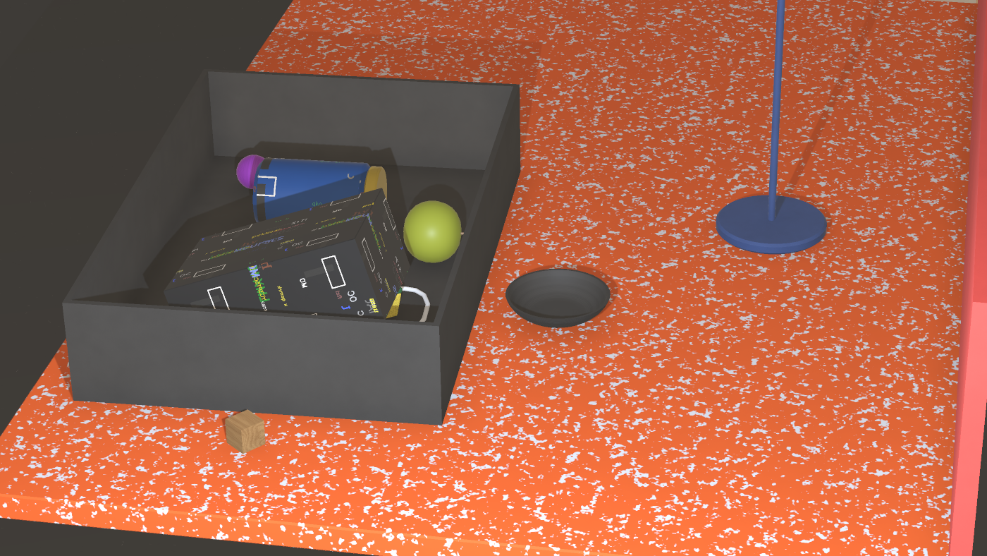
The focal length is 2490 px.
Q: Need the closer of the block at pixel (245, 431) and point (455, 106) to the camera.
A: block at pixel (245, 431)
Q: How much distance separates the camera from the box at pixel (300, 263)? In m, please. Digits only.
A: 2.60
Q: I'd like to know which is nearer the camera: point (971, 542) or point (220, 106).
A: point (971, 542)
Q: Estimate the distance between the camera and the bowl at pixel (558, 297). In m, please. Digits only.
A: 2.84
Q: what is distance of point (433, 327) to the camera
In m, please. Digits only.
A: 2.55
